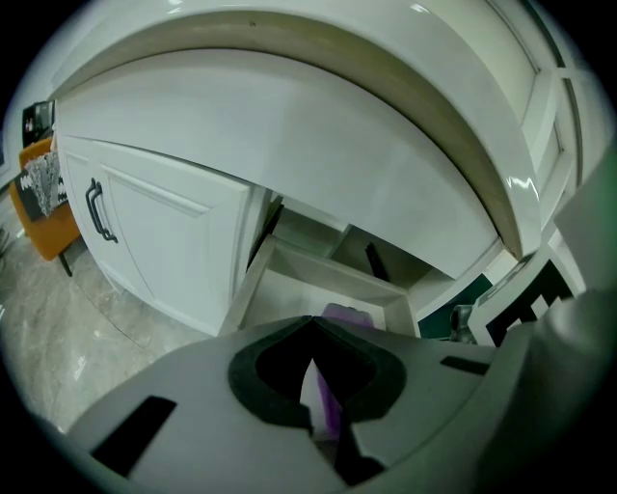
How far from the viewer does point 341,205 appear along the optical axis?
109 millimetres

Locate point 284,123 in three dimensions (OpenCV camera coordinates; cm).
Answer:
(-1.6, -7.7, 7.6)

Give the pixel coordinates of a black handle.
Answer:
(94, 206)

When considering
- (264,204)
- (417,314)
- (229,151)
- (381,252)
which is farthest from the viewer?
(381,252)

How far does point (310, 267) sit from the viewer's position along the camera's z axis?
0.195m

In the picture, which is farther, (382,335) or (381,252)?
(381,252)

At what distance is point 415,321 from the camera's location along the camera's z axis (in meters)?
0.184

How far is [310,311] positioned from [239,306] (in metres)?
0.113

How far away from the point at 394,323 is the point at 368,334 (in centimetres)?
19.9

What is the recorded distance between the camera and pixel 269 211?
269 millimetres

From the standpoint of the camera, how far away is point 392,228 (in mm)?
118

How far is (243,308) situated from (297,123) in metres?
0.144

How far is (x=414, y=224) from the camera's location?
0.373 feet

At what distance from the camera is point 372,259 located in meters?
0.375

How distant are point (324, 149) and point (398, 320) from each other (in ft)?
0.868

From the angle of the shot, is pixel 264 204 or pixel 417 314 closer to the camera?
pixel 264 204

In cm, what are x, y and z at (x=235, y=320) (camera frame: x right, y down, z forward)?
(-6.1, 6.1, 10.3)

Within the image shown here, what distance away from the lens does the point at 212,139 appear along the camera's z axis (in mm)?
79
